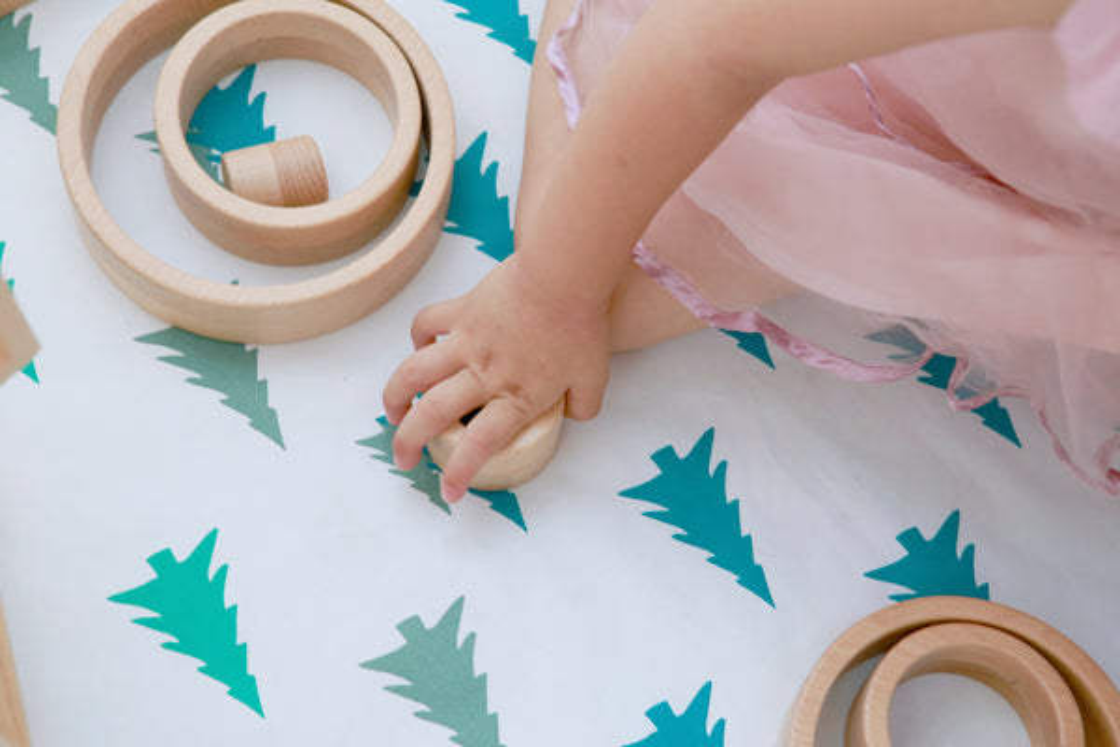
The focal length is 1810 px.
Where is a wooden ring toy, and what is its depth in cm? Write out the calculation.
Location: (510, 456)
Opposite edges: (439, 465), (559, 441)
Apparent span = √((559 − 439)² + (465 − 441)²) = 122 px
Real span ≈ 5.3 cm
Depth = focal length × real span ÷ apparent span = 1810 × 5.3 ÷ 122 = 78.6 cm
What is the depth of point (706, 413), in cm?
83.1
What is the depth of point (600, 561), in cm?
79.7
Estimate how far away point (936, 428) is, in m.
0.841
